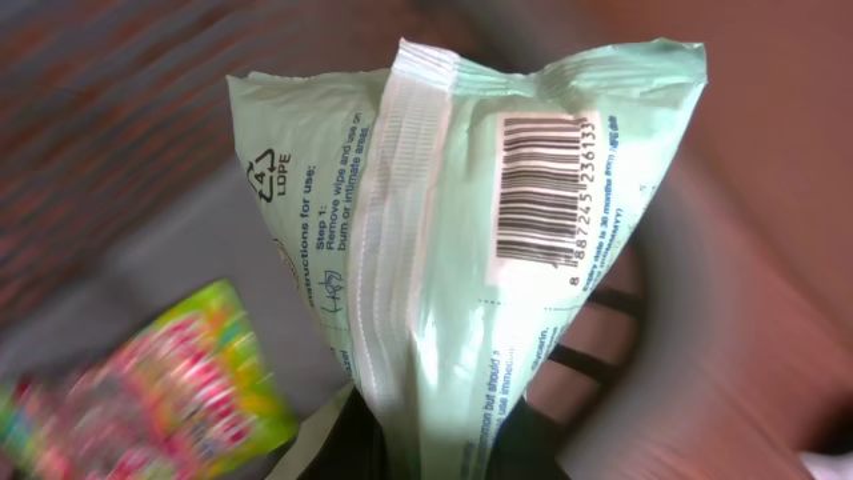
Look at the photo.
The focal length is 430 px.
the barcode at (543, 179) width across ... 0.5 inches
